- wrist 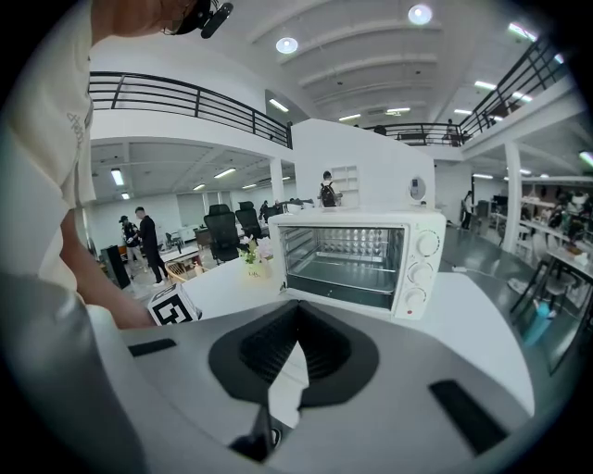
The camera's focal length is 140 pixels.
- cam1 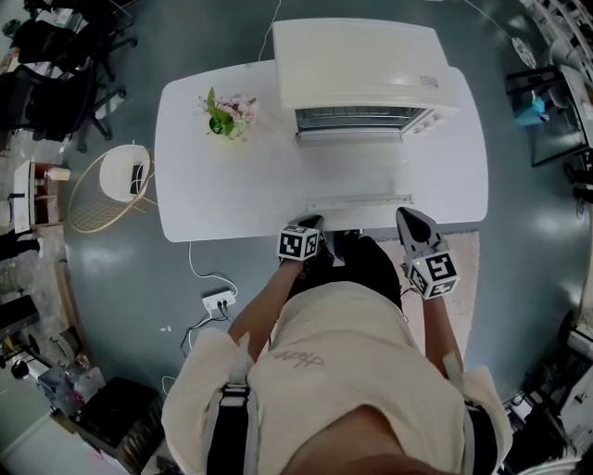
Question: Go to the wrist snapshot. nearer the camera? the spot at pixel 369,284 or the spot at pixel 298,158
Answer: The spot at pixel 369,284.

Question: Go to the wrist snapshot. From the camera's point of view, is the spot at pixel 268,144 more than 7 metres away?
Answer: No.

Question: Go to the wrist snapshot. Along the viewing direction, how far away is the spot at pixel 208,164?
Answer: Roughly 3.2 metres.

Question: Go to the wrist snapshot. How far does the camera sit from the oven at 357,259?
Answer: Roughly 0.5 metres.

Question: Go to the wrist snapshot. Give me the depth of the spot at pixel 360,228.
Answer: Roughly 0.3 metres.

